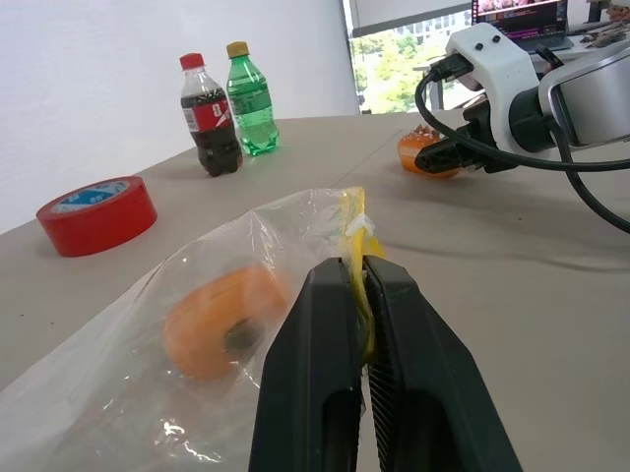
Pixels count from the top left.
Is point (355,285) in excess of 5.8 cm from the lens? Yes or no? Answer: Yes.
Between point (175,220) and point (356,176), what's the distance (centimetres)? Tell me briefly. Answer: The distance separating point (175,220) and point (356,176) is roughly 21.3 cm.
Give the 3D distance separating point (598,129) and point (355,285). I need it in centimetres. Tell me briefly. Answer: In the real scene, point (598,129) and point (355,285) are separated by 24.1 cm, point to point.
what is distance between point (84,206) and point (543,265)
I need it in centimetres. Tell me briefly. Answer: From point (84,206) to point (543,265) it is 43.6 cm.
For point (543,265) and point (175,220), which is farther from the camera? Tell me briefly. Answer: When point (543,265) and point (175,220) are compared by camera distance, the farther is point (175,220).
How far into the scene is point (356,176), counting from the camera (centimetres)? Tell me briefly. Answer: The distance between the lens and point (356,176) is 43.8 cm.
